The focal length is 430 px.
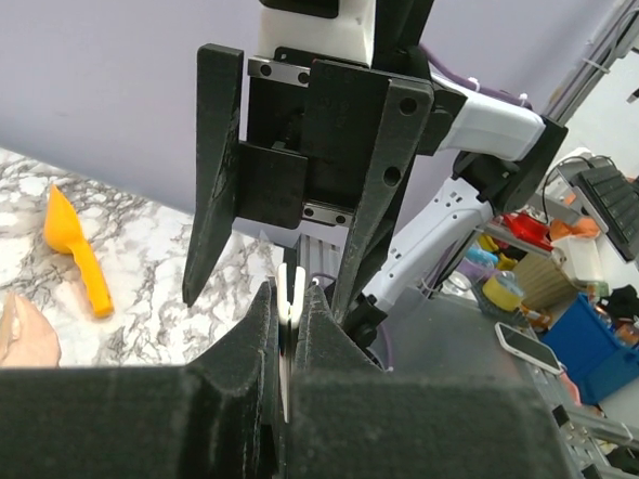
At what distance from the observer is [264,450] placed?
6.6 centimetres

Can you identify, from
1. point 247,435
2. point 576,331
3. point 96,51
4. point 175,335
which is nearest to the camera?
point 247,435

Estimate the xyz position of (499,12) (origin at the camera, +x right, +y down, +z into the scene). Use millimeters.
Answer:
(272, -343, 641)

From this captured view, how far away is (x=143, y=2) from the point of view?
0.648m

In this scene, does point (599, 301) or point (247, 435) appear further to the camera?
point (599, 301)

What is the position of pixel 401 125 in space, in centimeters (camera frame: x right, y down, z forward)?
(3.7, -5.2, 19.5)

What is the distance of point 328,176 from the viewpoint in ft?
0.801

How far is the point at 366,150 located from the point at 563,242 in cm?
261.0

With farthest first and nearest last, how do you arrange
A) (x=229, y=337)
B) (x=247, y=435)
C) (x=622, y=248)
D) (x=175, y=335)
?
1. (x=622, y=248)
2. (x=175, y=335)
3. (x=229, y=337)
4. (x=247, y=435)

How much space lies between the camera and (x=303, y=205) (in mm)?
252

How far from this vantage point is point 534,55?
676 mm

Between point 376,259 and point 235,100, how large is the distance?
115mm

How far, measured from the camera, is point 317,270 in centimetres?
82.6

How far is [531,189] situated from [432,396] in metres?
0.546

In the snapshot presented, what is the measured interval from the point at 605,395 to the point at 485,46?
2331mm

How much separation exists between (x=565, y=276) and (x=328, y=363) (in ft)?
8.808

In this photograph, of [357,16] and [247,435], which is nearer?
[247,435]

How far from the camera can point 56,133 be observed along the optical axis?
0.753 metres

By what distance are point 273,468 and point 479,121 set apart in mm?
421

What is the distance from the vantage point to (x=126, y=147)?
769 millimetres

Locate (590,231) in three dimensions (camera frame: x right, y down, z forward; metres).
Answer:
(1.556, -0.047, 2.436)

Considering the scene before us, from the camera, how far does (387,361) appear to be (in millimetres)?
697

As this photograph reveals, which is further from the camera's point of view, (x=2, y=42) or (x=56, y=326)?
(x=2, y=42)
